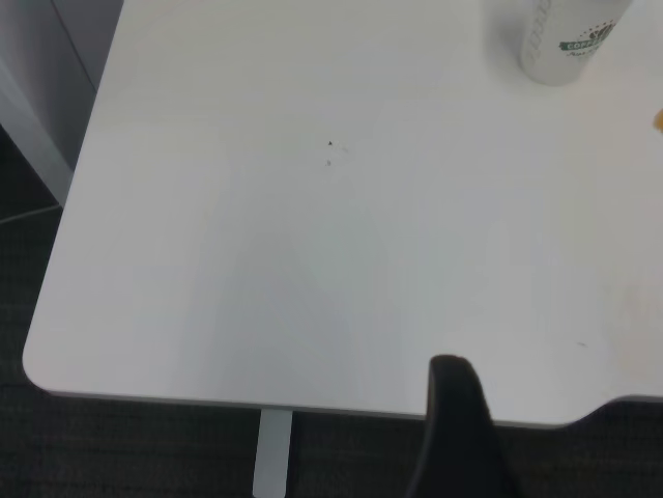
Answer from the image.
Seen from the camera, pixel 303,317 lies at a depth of 19.5 inches.
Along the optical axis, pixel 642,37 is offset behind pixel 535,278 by 4.4 inches.
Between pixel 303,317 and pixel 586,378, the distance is 8.6 inches.
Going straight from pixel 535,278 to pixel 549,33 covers 8.4 inches.
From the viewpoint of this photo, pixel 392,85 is 23.5 inches away.
